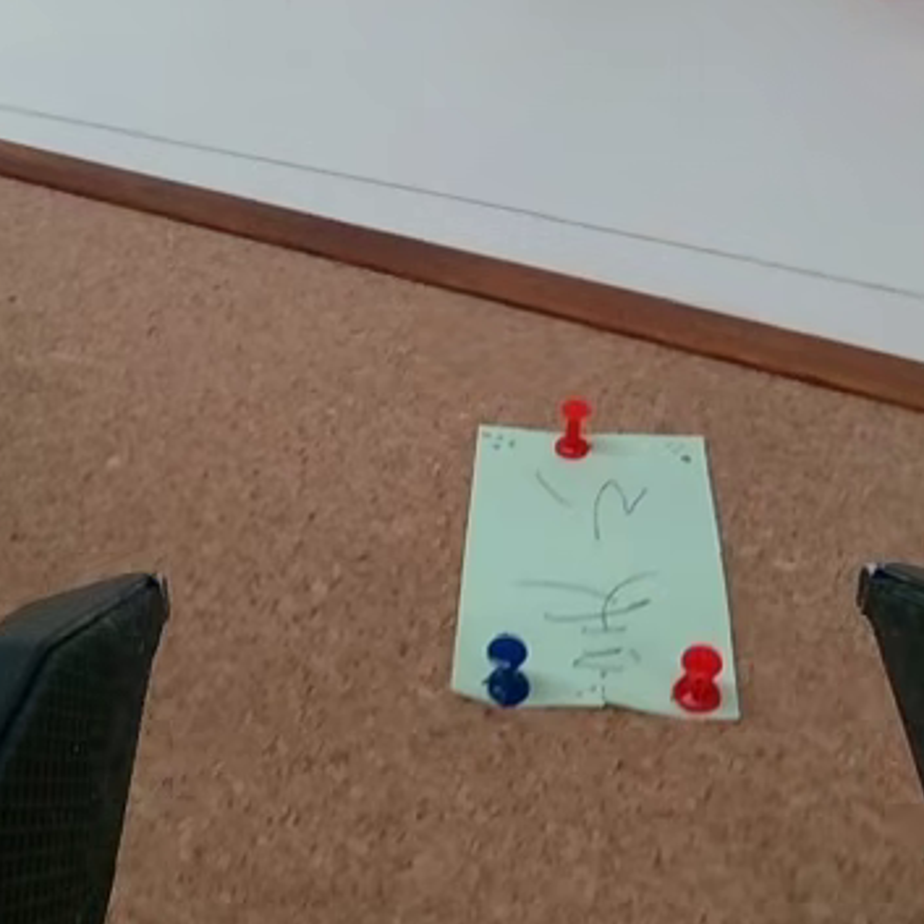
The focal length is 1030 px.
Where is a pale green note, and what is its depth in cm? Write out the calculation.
Pixel: (590, 550)
Opposite edges: (465, 563), (724, 579)
Size in the image = √((724 - 465)² + (579 - 563)²) = 259 px
Real size ≈ 5.0 cm
Depth = focal length × real size / size in the image = 1030 × 5.0 / 259 = 19.9 cm
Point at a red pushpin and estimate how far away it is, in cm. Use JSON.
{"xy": [700, 666], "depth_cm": 17.0}
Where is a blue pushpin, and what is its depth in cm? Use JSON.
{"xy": [509, 687], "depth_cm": 17.9}
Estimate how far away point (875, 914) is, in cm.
15.1
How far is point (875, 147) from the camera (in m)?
0.360
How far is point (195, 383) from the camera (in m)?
0.248
